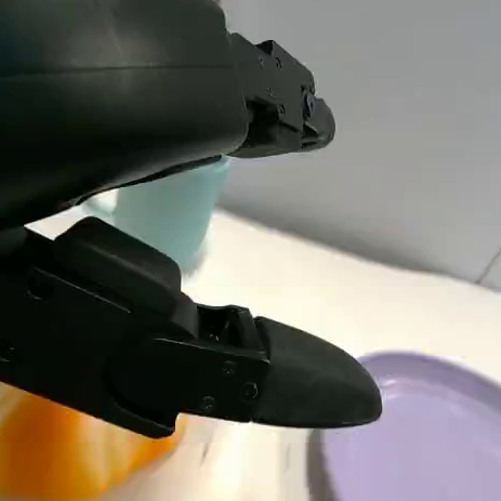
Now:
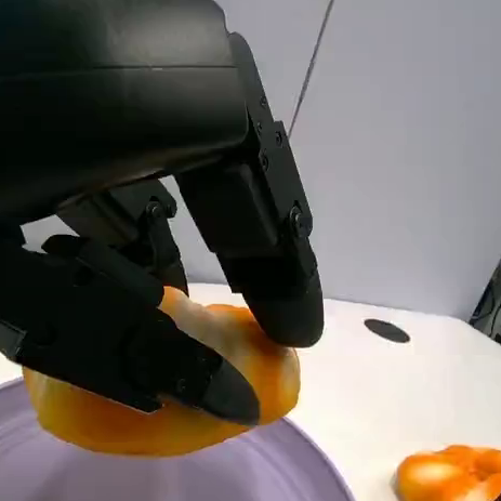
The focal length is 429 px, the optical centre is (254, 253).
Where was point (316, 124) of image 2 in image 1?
out of view
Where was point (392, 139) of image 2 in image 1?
out of view
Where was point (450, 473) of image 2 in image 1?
out of view
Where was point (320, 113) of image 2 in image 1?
out of view
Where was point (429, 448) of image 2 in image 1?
out of view
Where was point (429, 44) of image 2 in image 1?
out of view
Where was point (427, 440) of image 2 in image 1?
out of view
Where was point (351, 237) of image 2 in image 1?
out of view
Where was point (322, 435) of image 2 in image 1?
out of view
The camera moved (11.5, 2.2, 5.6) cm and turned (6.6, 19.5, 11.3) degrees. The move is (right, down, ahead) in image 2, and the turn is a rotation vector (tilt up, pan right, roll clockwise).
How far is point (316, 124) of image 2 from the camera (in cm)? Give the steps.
Match in image 1: out of view, so can't triangulate
Depth by eye ≈ 44.6 cm
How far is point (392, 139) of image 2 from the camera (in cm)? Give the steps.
Match in image 1: out of view, so can't triangulate
Depth by eye ≈ 46.9 cm
